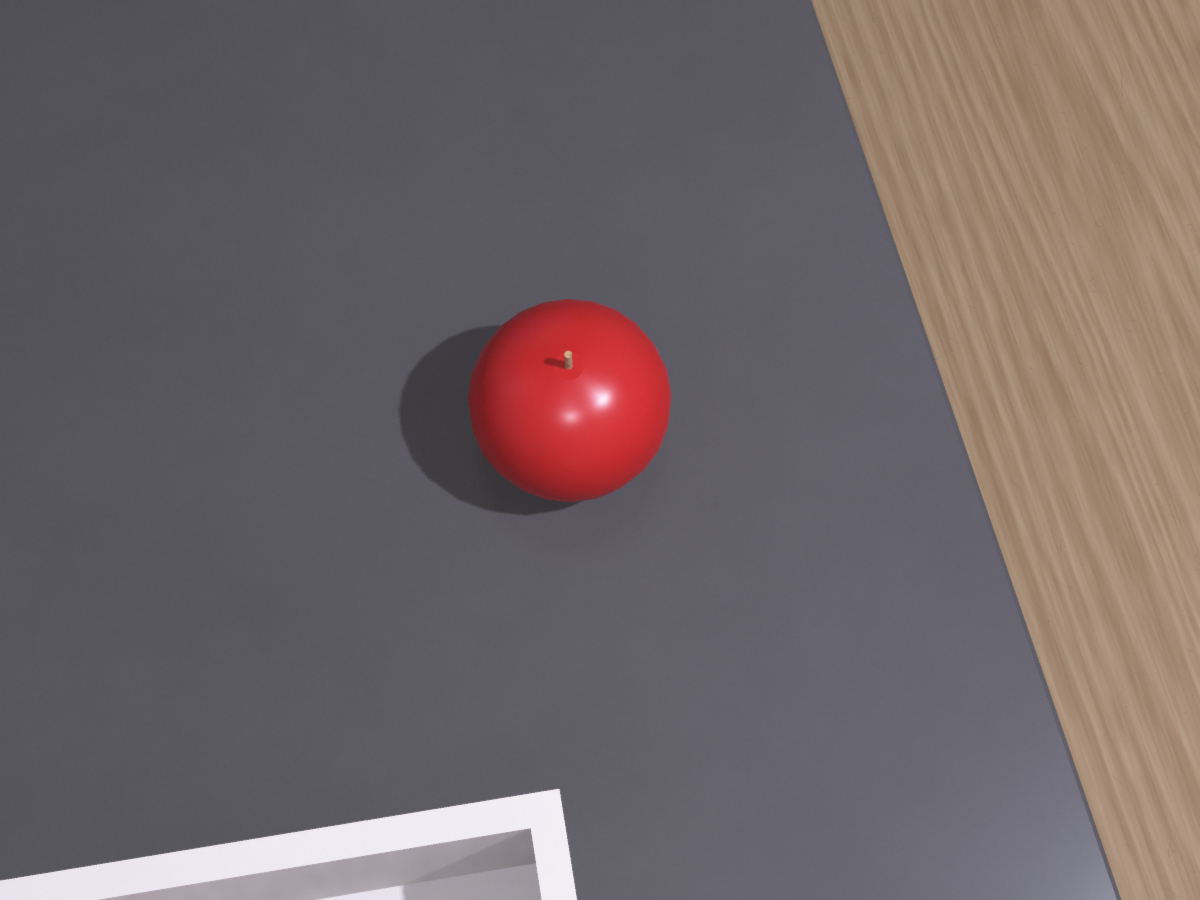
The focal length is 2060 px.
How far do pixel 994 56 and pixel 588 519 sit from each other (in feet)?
3.185

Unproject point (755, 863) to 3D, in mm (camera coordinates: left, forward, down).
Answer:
(-52, 682, 137)

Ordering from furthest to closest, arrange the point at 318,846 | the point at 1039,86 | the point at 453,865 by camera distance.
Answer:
1. the point at 1039,86
2. the point at 453,865
3. the point at 318,846

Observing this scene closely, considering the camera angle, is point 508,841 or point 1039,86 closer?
point 508,841

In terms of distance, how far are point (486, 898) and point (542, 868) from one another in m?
0.075

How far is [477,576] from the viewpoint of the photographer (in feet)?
2.347

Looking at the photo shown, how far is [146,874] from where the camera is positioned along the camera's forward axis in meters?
0.607

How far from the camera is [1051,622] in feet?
4.702

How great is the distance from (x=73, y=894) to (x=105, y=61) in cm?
33.2

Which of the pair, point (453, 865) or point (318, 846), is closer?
point (318, 846)

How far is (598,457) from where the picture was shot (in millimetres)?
676

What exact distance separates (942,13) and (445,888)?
1085mm

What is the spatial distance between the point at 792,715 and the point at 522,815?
12.5cm

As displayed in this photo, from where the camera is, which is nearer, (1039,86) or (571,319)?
(571,319)

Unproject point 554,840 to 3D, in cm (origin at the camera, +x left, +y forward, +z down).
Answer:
(1.4, 61.0, 11.6)

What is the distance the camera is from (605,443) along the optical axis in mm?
675

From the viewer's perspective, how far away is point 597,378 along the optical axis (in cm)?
67.3

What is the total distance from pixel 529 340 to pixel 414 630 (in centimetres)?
11.0

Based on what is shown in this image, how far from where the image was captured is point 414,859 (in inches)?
24.83

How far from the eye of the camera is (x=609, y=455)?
0.677 meters

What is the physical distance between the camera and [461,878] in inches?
26.68

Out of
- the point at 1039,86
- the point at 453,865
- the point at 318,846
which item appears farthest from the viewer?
the point at 1039,86

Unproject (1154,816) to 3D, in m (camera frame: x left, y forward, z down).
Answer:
(-0.374, 1.388, 0.247)
